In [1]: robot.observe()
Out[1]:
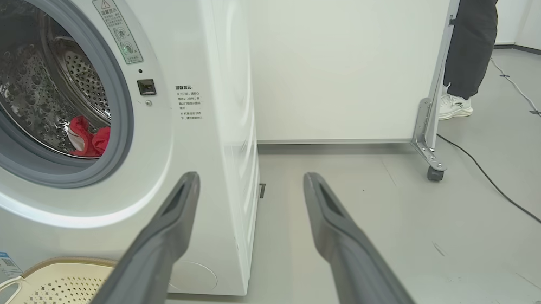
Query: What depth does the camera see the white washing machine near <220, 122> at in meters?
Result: Around 0.335 m.
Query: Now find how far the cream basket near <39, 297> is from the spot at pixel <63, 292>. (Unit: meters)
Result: Around 0.038 m.
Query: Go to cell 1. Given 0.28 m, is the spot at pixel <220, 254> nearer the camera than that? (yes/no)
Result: No.
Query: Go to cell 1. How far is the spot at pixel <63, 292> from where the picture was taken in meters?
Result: Around 0.452 m.
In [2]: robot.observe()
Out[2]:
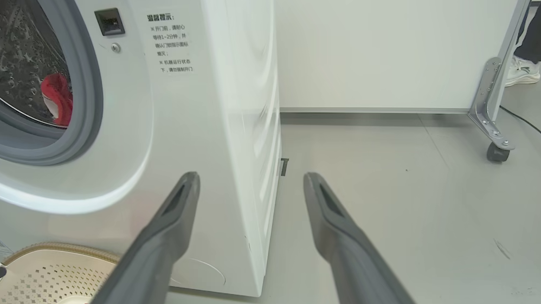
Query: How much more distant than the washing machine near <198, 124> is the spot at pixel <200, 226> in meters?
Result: Around 0.082 m.
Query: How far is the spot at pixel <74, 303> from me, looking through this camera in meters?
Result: Around 0.420 m.
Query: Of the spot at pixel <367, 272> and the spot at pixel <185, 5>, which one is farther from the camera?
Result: The spot at pixel <185, 5>.
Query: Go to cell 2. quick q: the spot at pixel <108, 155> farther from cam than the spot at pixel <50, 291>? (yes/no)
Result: No.
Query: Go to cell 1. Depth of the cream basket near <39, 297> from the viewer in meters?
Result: Around 0.424 m.
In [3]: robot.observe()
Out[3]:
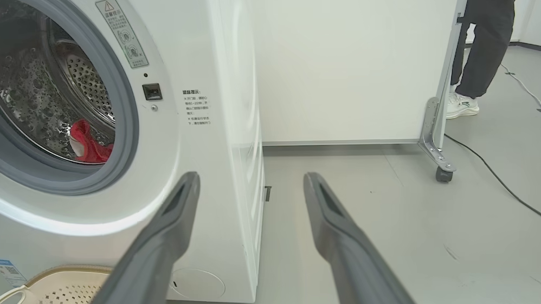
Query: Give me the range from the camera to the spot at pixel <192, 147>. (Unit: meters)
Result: Around 0.329 m.
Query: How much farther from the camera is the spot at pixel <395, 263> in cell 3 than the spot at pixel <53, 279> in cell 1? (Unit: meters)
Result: 0.158 m.
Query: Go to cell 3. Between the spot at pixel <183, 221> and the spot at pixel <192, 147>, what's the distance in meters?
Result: Around 0.260 m.
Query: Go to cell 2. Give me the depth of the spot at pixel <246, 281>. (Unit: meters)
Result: Around 0.396 m.
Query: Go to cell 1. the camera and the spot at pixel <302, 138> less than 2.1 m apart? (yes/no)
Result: Yes.
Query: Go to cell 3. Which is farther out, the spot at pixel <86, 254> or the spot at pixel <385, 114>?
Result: The spot at pixel <385, 114>.
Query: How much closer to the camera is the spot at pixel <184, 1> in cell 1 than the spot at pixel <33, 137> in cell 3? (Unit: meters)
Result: 0.166 m.
